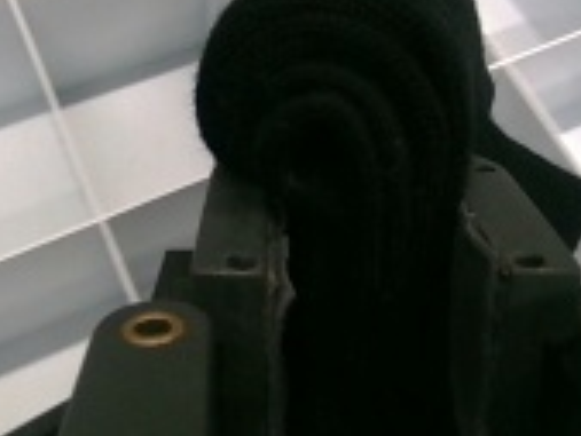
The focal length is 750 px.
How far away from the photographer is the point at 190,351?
0.067 metres

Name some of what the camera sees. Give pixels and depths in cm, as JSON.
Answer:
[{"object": "rolled black sock", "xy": [355, 125], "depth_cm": 8.0}]

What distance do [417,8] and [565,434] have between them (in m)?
0.047

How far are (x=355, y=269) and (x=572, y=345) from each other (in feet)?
0.080

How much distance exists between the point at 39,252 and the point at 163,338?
123mm

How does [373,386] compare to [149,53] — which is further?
[149,53]

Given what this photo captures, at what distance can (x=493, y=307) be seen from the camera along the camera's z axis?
0.250 feet

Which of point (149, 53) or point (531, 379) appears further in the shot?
point (149, 53)

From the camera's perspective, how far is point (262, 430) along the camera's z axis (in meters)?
0.079

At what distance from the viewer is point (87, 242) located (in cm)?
18.8

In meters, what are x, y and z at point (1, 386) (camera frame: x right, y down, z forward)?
(-0.084, 0.048, 0.217)

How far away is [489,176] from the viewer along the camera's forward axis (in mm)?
97

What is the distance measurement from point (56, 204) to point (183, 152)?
1.79 inches

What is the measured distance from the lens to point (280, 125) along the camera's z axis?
0.082m

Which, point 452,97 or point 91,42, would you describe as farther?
point 91,42

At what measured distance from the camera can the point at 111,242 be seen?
0.595 feet

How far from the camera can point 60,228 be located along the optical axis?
239 millimetres

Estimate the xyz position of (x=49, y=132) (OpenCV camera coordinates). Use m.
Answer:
(-0.083, -0.030, 0.253)
